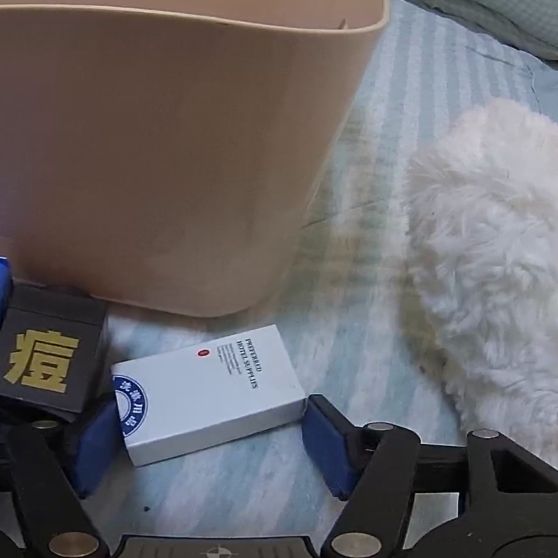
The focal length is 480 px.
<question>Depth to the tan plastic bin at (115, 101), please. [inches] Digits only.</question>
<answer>4.0</answer>
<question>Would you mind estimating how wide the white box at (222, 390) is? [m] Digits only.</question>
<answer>0.032</answer>
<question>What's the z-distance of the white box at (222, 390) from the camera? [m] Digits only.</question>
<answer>0.142</answer>
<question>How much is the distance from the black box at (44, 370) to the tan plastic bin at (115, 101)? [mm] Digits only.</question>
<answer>80</answer>
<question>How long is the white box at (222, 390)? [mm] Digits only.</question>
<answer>55</answer>
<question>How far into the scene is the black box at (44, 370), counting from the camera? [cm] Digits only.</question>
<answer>13.6</answer>
